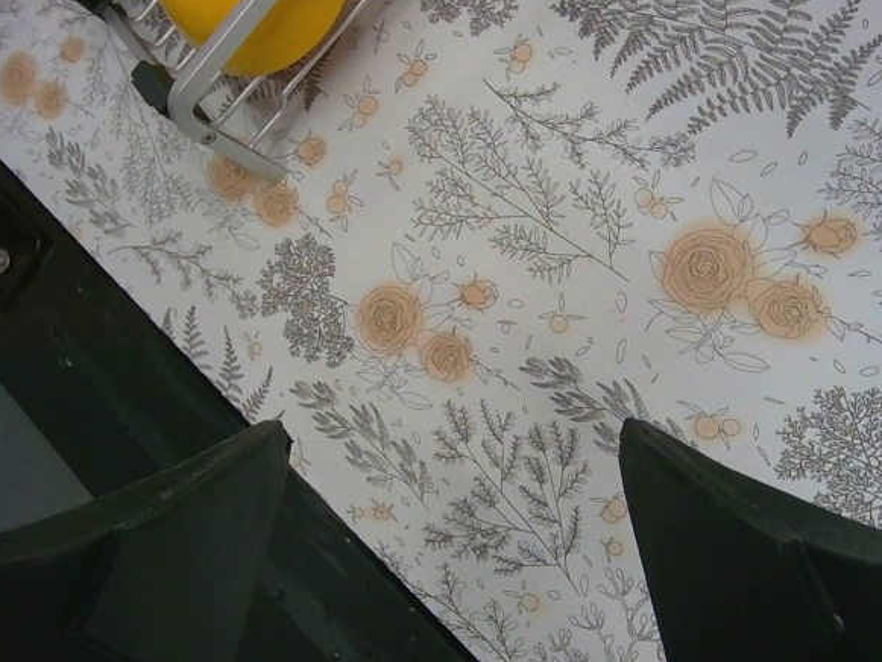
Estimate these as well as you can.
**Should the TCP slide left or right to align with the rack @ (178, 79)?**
left

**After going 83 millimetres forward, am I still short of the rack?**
yes

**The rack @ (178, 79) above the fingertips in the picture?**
yes

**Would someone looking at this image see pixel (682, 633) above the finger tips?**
no

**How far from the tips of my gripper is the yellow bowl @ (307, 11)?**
243 millimetres

